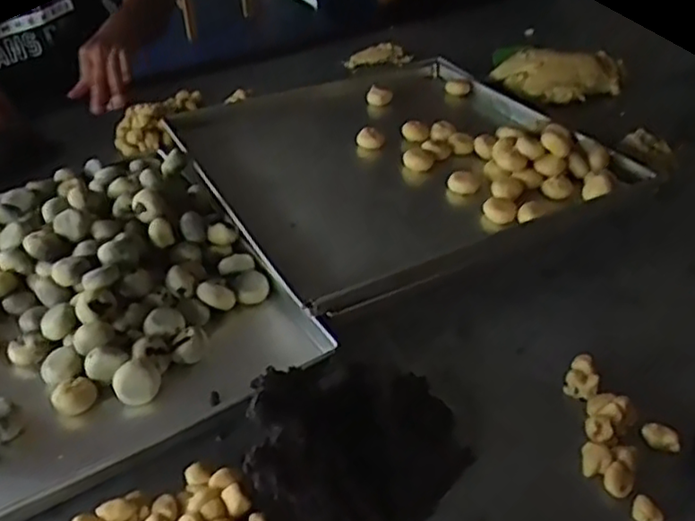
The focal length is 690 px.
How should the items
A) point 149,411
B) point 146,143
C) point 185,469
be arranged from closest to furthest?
point 185,469
point 149,411
point 146,143

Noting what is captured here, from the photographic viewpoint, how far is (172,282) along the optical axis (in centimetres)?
75.8

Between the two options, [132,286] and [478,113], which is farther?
[478,113]

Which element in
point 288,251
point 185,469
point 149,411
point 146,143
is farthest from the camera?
point 146,143

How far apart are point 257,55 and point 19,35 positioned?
53.8 centimetres

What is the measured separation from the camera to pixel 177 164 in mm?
933

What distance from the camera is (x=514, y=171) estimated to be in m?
0.910

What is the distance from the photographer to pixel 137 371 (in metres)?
0.664

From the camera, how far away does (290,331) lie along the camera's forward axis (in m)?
0.758

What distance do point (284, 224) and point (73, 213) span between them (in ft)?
0.800

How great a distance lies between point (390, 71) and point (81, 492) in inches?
37.23

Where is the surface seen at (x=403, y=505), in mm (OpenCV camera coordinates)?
(46, 202, 570)

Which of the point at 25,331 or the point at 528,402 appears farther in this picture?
the point at 25,331

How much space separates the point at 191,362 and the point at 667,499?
1.487 ft

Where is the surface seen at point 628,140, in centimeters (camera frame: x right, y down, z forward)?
(45.1, -19.4, 110.9)

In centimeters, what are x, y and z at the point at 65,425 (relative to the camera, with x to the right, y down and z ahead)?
(-26.9, 15.8, 65.8)

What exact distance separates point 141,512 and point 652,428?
0.443 meters

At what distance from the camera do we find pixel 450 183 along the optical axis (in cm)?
91.3

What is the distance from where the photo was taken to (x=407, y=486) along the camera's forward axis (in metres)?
0.578

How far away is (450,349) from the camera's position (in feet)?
2.308

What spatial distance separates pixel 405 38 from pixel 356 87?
1.184 ft

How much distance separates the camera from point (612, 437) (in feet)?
1.994
